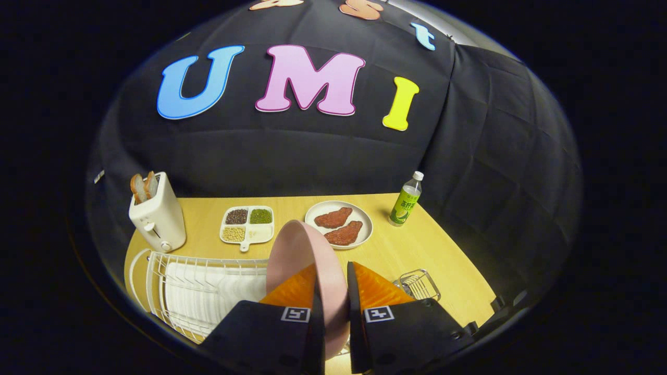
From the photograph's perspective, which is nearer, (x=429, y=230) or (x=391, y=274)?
(x=391, y=274)

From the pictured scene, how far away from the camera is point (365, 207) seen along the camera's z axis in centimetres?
61.8

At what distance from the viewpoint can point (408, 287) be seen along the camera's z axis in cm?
33.0

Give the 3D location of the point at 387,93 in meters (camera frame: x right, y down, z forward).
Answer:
(0.199, -0.461, 0.543)

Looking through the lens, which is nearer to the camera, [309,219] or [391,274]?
[391,274]

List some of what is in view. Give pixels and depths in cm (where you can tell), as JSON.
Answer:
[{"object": "white wire dish rack", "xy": [198, 291]}, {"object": "pink plate", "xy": [299, 254]}, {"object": "green-labelled bottle", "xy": [405, 200], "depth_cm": 49.1}, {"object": "small wire basket", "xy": [418, 284]}, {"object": "white toaster", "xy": [158, 216]}, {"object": "wooden table", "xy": [417, 250], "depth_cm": 46.5}]

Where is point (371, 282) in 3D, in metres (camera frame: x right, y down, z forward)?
(0.023, 0.070, 0.103)

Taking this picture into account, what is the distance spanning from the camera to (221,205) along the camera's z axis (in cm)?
45.6

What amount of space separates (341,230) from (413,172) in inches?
26.95

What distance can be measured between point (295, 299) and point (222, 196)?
1.998 ft

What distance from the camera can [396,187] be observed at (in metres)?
0.93

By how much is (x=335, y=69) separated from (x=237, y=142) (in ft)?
1.38

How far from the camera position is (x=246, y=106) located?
390 millimetres

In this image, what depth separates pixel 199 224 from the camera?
37.0 cm

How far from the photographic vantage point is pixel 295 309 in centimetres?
6.6

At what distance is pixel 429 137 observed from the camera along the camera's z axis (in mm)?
802

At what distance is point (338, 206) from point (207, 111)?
56.5cm

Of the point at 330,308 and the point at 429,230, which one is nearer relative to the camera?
the point at 330,308
